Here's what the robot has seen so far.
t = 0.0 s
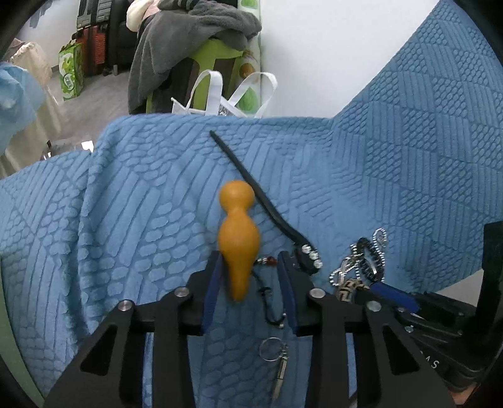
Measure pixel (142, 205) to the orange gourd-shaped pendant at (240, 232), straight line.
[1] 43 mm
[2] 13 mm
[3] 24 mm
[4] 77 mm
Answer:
4
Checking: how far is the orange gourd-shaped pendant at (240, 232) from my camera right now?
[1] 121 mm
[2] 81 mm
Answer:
1
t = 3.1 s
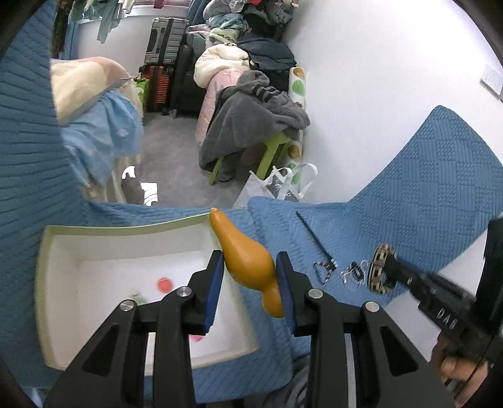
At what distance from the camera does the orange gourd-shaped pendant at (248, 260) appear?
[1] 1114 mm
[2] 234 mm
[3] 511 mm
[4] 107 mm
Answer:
4
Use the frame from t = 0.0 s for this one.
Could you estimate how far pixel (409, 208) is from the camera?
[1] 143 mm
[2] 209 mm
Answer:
2
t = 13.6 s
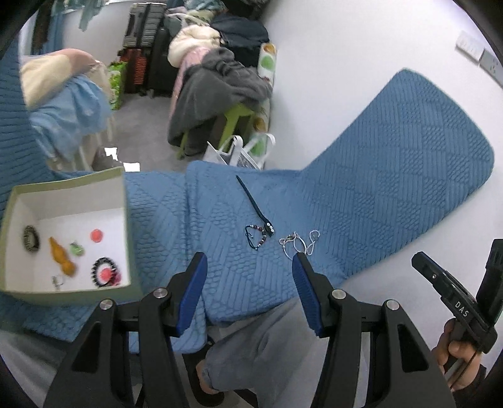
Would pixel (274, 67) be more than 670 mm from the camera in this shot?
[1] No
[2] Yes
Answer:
2
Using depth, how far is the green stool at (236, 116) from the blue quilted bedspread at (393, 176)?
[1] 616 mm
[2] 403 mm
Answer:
1
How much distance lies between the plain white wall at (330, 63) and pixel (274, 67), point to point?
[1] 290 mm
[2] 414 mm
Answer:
2
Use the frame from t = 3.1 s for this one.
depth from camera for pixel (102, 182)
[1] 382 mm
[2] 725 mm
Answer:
1
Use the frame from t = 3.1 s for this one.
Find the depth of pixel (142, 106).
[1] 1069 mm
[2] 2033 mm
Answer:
1
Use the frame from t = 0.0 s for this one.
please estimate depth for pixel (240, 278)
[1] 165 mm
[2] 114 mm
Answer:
2
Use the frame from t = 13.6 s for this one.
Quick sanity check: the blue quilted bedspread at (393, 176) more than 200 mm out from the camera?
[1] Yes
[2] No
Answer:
1
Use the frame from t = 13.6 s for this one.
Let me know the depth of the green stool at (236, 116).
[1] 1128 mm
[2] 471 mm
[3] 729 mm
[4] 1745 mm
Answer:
3
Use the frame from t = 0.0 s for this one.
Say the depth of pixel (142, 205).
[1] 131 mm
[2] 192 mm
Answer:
1
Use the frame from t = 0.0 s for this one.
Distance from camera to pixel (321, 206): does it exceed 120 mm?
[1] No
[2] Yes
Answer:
2
